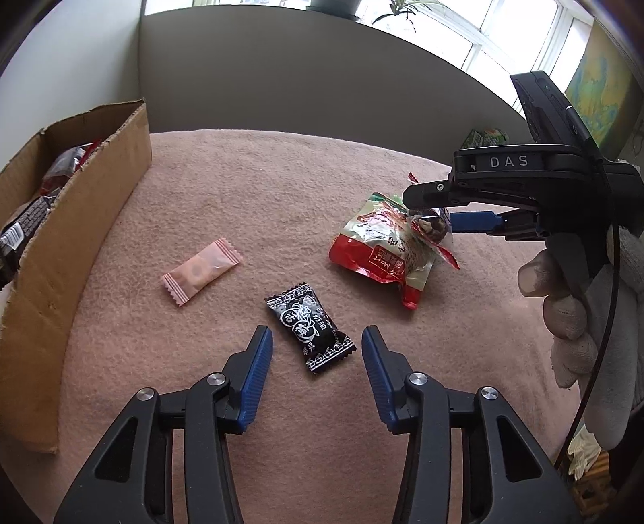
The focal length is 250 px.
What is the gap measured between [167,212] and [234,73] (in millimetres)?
575

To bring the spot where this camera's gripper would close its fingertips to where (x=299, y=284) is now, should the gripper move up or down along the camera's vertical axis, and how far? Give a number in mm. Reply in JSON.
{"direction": "up", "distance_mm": 24}

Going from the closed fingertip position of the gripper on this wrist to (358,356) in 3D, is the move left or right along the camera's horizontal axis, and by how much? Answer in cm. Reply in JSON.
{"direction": "right", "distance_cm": 2.3}

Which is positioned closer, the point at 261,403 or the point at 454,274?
the point at 261,403

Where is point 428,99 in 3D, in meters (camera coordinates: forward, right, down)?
(0.608, 0.362, -0.545)

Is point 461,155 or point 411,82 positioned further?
point 411,82

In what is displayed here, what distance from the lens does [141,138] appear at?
146mm

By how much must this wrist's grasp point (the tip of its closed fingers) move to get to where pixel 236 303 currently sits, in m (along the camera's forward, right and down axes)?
(0.003, -0.045, -0.014)

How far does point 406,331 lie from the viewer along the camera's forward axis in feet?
0.49

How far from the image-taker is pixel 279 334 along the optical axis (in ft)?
0.42

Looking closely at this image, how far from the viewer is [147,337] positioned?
106 mm

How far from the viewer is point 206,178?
184 mm

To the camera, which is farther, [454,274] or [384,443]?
[454,274]

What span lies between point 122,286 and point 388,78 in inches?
30.71

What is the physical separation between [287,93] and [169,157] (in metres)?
0.53

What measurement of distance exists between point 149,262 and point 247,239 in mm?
68

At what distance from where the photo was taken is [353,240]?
0.544 ft

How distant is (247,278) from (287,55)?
638 millimetres

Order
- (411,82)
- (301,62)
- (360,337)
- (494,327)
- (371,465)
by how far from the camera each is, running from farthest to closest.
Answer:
1. (411,82)
2. (301,62)
3. (494,327)
4. (360,337)
5. (371,465)

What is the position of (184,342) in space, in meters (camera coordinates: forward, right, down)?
(0.112, -0.069, 0.039)

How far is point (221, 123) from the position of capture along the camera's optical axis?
59.0 centimetres

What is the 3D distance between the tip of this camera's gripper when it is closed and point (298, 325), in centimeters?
1.1

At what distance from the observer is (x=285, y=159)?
22.3 cm

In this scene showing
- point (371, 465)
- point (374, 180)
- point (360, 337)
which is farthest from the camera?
point (374, 180)

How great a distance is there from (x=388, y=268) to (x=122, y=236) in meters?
0.19

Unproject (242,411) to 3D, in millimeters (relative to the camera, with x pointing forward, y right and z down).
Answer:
(69, -25, 47)

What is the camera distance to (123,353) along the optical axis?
0.10 meters
